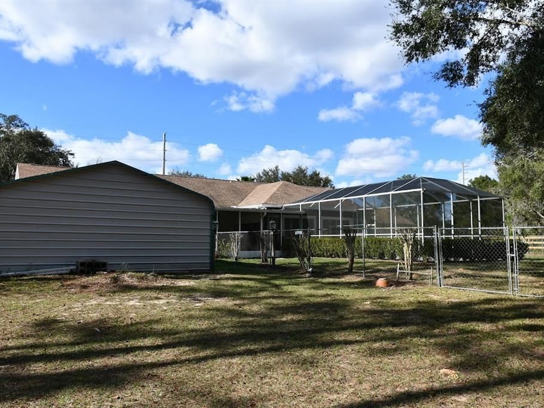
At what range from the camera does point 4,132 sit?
36602 mm

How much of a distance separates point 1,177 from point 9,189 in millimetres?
27463

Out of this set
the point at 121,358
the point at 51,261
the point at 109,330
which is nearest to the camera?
the point at 121,358

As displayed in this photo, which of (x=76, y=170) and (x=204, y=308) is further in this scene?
(x=76, y=170)

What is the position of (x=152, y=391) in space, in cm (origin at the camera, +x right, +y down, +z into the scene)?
(-100, 158, 359)

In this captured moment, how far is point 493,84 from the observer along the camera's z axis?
33.6ft

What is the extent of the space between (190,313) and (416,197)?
13543 mm

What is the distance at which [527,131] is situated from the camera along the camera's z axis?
9.66 m

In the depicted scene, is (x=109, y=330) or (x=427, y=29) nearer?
(x=109, y=330)

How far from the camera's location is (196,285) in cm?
1043

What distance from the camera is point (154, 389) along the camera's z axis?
363cm

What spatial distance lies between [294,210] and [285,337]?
61.8ft

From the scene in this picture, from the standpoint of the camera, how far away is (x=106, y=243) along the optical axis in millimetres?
12580

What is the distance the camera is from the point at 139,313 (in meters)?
6.82

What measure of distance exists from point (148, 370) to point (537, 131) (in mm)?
9046

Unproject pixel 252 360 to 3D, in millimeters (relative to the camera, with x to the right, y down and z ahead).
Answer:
(-206, 1629, 4443)

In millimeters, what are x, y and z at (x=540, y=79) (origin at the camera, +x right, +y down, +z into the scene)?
(4668, -2172, 7485)

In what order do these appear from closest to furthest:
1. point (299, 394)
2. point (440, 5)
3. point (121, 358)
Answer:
point (299, 394)
point (121, 358)
point (440, 5)

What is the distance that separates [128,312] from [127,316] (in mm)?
357

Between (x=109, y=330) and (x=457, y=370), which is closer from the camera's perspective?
(x=457, y=370)

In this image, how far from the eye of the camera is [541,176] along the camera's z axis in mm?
23276

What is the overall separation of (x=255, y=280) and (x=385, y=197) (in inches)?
396

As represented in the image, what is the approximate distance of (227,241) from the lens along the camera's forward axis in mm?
20840
